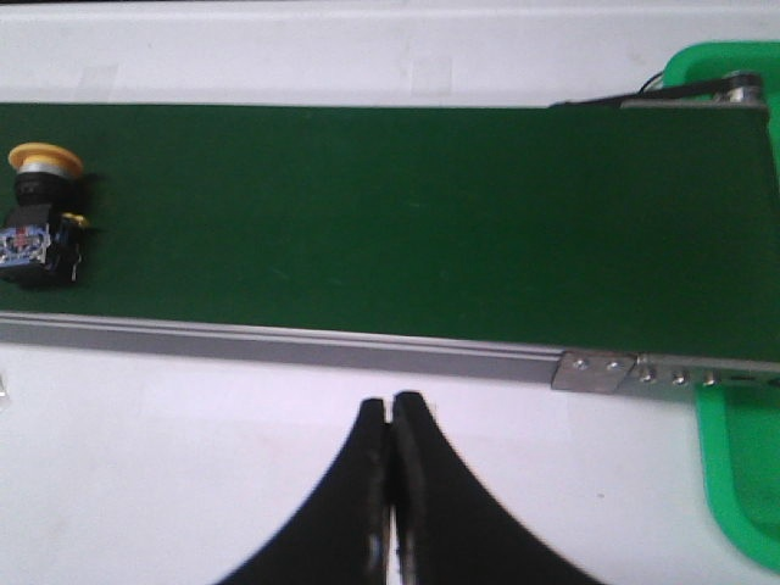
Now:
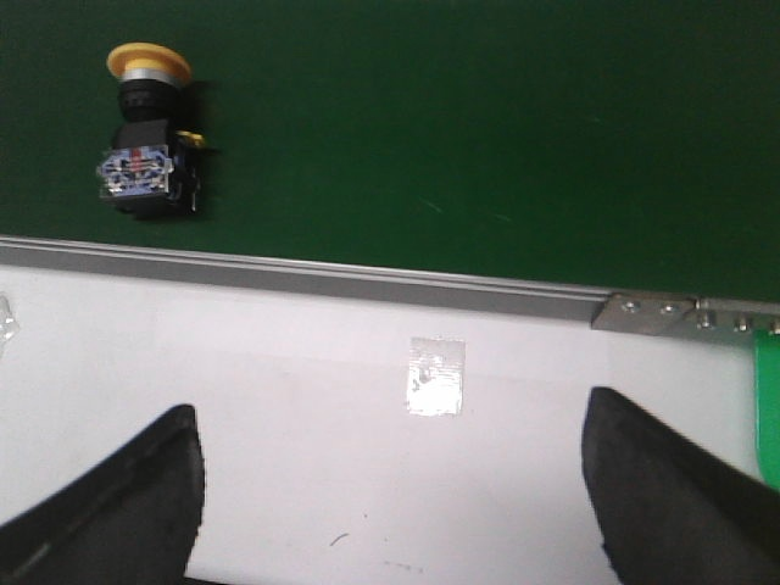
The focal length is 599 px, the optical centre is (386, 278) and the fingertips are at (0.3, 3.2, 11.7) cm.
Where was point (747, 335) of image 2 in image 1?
[689, 390]
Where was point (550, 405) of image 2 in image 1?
[523, 462]
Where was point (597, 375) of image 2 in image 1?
[561, 432]
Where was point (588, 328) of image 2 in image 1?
[549, 389]
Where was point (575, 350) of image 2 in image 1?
[540, 410]
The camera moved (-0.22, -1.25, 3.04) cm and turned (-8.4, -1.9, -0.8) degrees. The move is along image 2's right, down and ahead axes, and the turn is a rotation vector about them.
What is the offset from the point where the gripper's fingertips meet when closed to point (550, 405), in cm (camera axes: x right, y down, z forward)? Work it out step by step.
In image 1: (523, 462)
Lens distortion: small
Corrected for the turn = (523, 462) rotated by (8.4, 1.9, 0.8) degrees = (537, 372)
Parallax in y = 372 - 405 = -33 px
Pixels from centre = 372 - 278 = 94 px
Depth = (focal length * move down - pixels from centre * move ahead) / parallax = (599 * (-1.25) - 94 * 3.04) / (-33) = (-748.75 - 285.76) / (-33) = -1034.51 / (-33) = 31.3 cm
Right of the camera = (x - centre x) * depth / focal length = (550 - 386) * 31.3 / 599 = 8.6 cm
Down from the camera = (y - centre y) * depth / focal length = (405 - 278) * 31.3 / 599 = 6.6 cm
Offset = (right, down, depth) - fingertips = (8.6, 6.6, 31.3) - (0.3, 3.2, 11.7) = (8.3, 3.4, 19.6) cm
Between the fingers? no
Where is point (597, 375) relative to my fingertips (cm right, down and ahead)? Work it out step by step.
In image 1: (561, 432)
Lens distortion: small
Corrected for the turn = (561, 432) rotated by (8.4, 1.9, 0.8) degrees = (576, 345)
Parallax in y = 345 - 375 = -30 px
Pixels from centre = 345 - 278 = 67 px
Depth = (focal length * move down - pixels from centre * move ahead) / parallax = (599 * (-1.25) - 67 * 3.04) / (-30) = (-748.75 - 203.68) / (-30) = -952.43 / (-30) = 31.7 cm
Right of the camera = (x - centre x) * depth / focal length = (597 - 386) * 31.7 / 599 = 11.2 cm
Down from the camera = (y - centre y) * depth / focal length = (375 - 278) * 31.7 / 599 = 5.1 cm
Offset = (right, down, depth) - fingertips = (11.2, 5.1, 31.7) - (0.3, 3.2, 11.7) = (10.9, 1.9, 20.0) cm
Between the fingers? no
